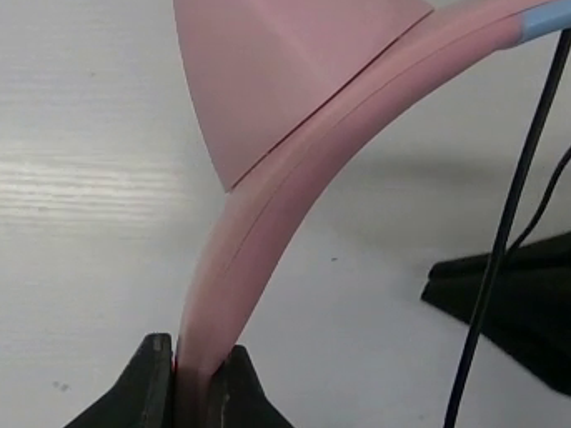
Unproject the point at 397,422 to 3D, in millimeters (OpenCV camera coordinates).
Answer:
(68, 128, 399)

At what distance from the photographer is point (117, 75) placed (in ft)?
1.23

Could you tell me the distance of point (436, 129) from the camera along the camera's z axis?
1.337ft

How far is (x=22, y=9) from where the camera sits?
0.37m

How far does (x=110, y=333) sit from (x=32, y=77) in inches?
6.01

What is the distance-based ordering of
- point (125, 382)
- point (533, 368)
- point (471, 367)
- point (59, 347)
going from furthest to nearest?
point (471, 367)
point (59, 347)
point (533, 368)
point (125, 382)

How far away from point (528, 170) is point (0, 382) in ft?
1.10

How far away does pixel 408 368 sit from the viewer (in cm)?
40.1

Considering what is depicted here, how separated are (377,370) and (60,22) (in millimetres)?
275

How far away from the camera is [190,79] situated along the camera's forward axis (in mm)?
132

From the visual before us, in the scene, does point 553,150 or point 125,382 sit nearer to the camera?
point 125,382

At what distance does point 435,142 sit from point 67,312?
0.24 meters

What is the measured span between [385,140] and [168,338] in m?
0.29

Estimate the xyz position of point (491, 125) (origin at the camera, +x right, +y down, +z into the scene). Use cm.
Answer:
(12.3, -5.2, 41.3)

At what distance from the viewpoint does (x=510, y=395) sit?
0.41m

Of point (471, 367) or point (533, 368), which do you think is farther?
point (471, 367)

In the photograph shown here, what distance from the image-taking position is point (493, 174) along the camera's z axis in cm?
41.3

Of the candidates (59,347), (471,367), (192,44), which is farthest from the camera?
(471,367)

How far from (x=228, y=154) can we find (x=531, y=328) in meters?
0.22

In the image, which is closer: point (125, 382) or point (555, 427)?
point (125, 382)

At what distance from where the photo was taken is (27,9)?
367mm

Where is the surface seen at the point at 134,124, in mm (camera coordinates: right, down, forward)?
(-87, -51, 376)

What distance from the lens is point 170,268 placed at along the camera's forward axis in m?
0.38
